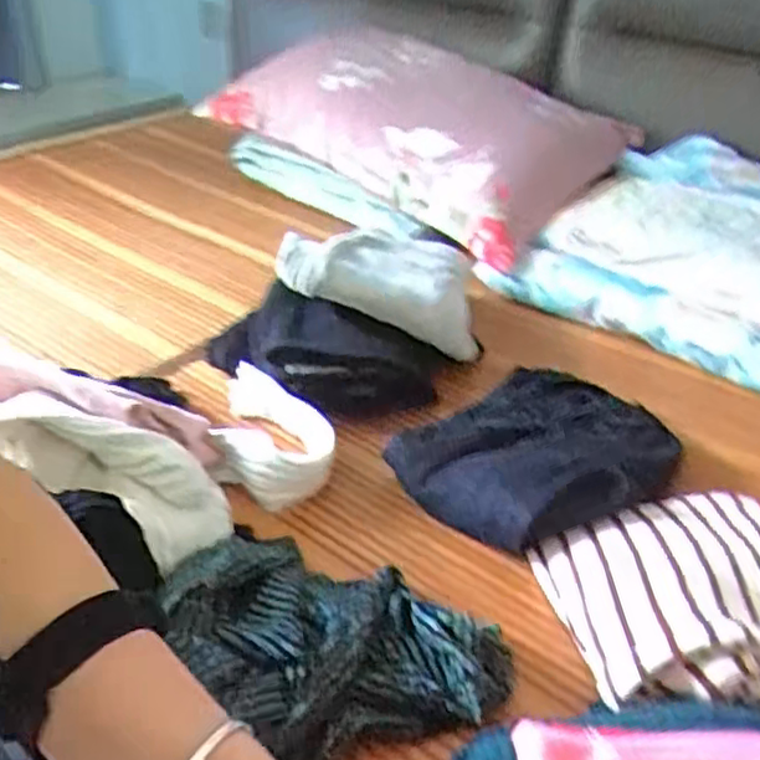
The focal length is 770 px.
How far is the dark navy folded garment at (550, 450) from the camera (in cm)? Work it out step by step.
Edges: (432, 516), (639, 404)
True span ≈ 25.5 cm
Span in the image = √((639 - 432)² + (516 - 404)²) = 235 px
Depth = focal length · true span / span in the image = 770 · 25.5 / 235 = 83.6 cm
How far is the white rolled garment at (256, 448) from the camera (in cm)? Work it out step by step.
Edges: (212, 428), (318, 491)
True span ≈ 13.7 cm
Span in the image = √((318 - 212)² + (491 - 428)²) = 123 px
Depth = focal length · true span / span in the image = 770 · 13.7 / 123 = 85.8 cm
